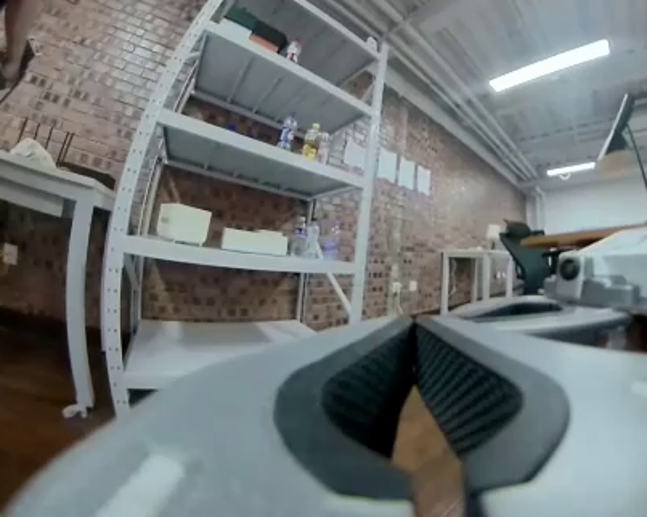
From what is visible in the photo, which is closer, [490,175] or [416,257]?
[416,257]

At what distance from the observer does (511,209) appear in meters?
3.46

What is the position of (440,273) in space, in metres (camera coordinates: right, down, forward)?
(1.194, 0.199, 2.349)

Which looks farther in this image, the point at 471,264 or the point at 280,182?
the point at 471,264

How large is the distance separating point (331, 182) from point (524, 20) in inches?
92.52

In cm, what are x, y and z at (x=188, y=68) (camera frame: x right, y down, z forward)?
(-86.0, -101.3, 111.9)

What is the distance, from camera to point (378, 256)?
1.90 m

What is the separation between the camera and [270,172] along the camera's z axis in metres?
1.19

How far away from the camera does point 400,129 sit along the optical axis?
76.55 inches

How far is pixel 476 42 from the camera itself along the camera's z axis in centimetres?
142.3

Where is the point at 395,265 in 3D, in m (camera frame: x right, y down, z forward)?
(0.599, 0.074, 2.006)

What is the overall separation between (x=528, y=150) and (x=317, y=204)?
397.0cm

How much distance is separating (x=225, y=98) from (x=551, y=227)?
5474 millimetres

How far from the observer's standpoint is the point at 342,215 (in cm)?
173.6

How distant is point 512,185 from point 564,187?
1.16 metres

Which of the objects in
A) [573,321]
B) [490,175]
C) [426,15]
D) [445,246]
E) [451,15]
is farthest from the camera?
[490,175]

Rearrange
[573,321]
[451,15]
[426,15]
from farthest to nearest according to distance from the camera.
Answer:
[426,15] > [451,15] > [573,321]

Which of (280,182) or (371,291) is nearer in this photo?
(280,182)

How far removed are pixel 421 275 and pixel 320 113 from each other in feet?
5.51

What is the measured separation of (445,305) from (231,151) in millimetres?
2271

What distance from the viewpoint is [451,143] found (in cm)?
239.4

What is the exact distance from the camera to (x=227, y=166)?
1.19m

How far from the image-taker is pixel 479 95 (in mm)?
2094
